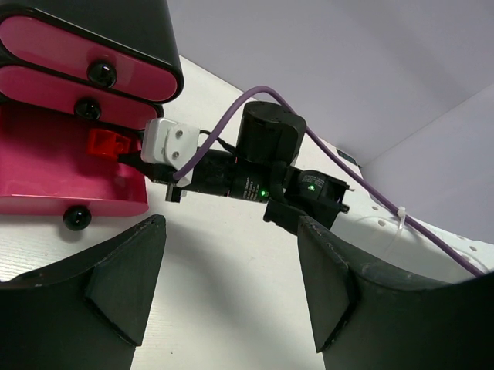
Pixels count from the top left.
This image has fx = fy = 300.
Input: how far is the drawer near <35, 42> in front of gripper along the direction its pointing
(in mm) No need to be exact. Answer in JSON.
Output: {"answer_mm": 208}
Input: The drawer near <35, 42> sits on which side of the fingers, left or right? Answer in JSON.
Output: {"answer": "left"}
